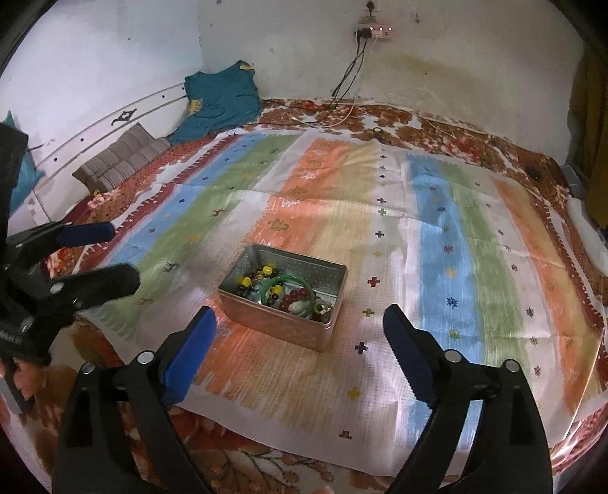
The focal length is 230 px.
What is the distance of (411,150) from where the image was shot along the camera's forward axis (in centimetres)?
70.8

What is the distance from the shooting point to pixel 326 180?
554 mm

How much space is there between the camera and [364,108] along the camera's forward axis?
909 mm

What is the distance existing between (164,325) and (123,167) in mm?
707

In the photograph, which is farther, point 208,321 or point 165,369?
point 208,321

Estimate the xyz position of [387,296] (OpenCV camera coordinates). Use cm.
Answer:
(12.0, 6.9, 31.4)

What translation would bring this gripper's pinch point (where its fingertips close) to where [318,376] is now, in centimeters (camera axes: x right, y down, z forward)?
(1.6, 11.2, 11.4)

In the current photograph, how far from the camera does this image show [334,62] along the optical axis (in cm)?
83.3

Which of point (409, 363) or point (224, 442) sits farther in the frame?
point (224, 442)

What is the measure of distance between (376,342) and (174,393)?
25.1cm

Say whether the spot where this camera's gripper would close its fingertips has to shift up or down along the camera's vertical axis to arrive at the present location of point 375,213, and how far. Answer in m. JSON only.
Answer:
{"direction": "up", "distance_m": 0.107}

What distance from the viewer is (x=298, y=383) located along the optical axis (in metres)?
0.24

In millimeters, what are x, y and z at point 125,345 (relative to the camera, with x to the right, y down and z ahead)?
(-253, 137, 240)

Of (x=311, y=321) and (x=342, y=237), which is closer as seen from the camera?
(x=311, y=321)

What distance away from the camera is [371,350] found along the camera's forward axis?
0.838 feet

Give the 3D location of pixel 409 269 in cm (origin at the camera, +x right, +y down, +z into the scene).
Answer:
(17.5, 3.5, 36.0)

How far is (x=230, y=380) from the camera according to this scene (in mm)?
230

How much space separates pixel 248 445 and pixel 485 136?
1.28m

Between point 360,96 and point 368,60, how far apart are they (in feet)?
0.65

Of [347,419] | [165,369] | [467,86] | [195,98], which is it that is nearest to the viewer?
[165,369]

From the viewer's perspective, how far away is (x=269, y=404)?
0.694ft

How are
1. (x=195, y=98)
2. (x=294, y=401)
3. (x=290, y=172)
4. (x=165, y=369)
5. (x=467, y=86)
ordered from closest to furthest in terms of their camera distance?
(x=165, y=369)
(x=294, y=401)
(x=290, y=172)
(x=467, y=86)
(x=195, y=98)

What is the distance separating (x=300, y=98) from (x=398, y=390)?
4.053 feet

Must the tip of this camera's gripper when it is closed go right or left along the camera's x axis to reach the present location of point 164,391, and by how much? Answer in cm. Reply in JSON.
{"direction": "left", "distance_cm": 4.8}

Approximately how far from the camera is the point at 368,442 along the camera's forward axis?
17.1 cm

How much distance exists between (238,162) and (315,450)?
69.3cm

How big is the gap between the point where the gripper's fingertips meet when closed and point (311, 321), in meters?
0.11
